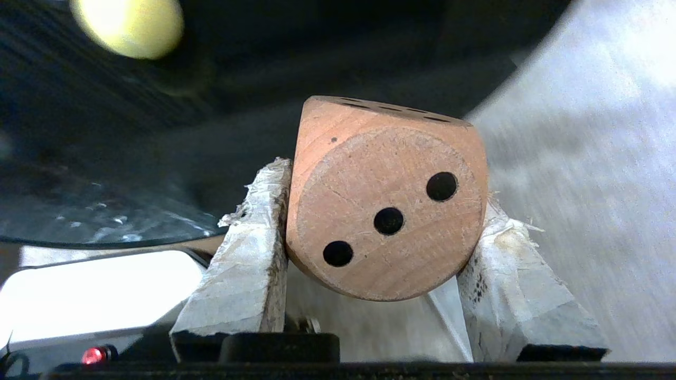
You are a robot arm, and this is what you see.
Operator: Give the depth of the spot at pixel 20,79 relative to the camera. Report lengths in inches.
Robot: It's roughly 11.5 in from the lens.
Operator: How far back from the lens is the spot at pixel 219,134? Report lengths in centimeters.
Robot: Depth: 27.5 cm.
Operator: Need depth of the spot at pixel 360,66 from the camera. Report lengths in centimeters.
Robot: About 28.0 cm from the camera.
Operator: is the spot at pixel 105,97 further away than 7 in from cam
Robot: yes
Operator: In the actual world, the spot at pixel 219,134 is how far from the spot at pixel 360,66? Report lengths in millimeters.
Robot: ~128 mm
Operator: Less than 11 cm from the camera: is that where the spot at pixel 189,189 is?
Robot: no
